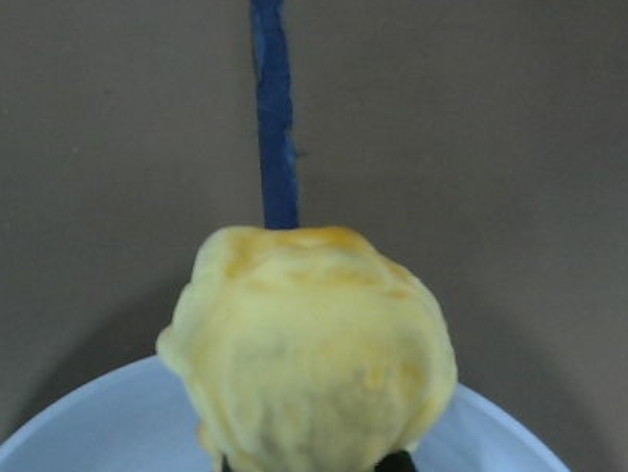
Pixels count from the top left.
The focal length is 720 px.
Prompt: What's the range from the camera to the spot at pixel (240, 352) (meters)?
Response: 0.140

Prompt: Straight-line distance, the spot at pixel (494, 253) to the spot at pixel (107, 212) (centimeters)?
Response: 11.1

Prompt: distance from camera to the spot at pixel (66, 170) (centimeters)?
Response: 20.1

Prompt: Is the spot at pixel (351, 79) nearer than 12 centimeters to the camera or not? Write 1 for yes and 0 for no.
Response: 0

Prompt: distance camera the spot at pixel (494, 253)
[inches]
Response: 8.3

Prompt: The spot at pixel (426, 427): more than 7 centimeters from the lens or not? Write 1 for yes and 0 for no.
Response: 1

